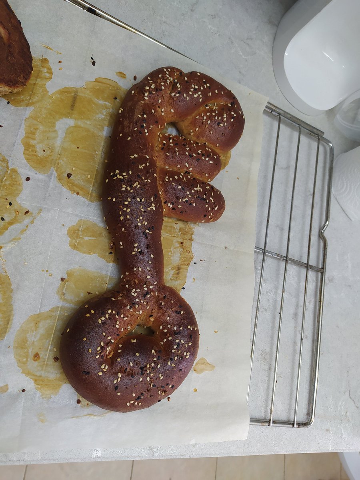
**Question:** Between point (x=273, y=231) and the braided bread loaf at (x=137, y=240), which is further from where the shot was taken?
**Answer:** Point (x=273, y=231)

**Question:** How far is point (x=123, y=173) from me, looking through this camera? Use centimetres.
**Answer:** Around 58.5cm

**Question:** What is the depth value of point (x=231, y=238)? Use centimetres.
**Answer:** Around 66.1cm

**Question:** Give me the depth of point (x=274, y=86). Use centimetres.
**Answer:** Around 75.0cm

